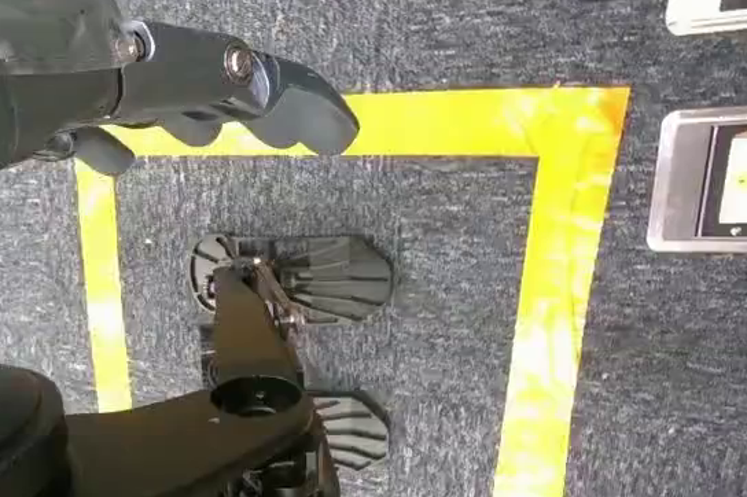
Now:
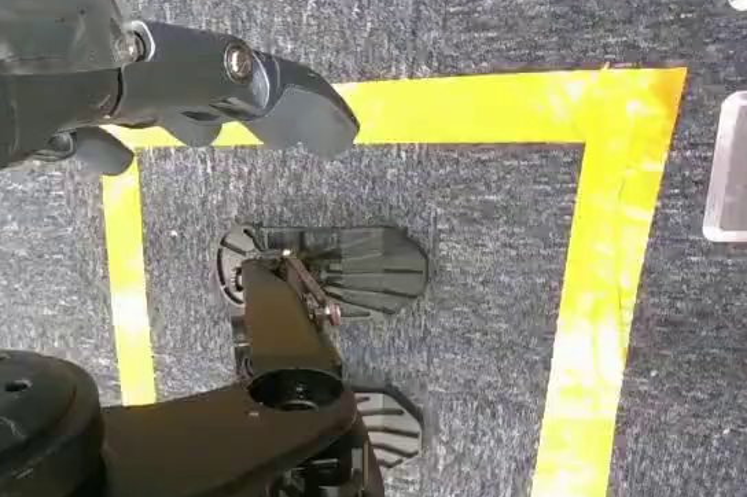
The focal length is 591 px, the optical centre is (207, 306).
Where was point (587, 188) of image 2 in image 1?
[541, 200]
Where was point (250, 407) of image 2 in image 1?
[211, 413]
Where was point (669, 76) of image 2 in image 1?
[614, 95]
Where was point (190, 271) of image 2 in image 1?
[164, 278]
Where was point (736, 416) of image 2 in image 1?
[680, 416]
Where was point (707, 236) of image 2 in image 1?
[651, 246]
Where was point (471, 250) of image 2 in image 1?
[434, 259]
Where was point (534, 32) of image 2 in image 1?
[490, 51]
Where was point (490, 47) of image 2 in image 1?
[450, 64]
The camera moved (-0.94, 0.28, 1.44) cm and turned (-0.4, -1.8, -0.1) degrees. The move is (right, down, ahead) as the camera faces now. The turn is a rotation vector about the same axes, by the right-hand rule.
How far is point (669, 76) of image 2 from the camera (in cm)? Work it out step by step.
Same point in image 1: (614, 95)
Lens distortion: too large to triangulate
Estimated depth ≈ 45.5 cm
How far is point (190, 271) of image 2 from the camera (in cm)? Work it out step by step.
Same point in image 1: (164, 278)
Lens distortion: small
Without the rotation = (164, 278) rotated by (0.4, 1.8, 0.1) degrees = (183, 274)
Shift in x = 183 - 190 = -7 px, too small to triangulate
Estimated depth ≈ 72.7 cm
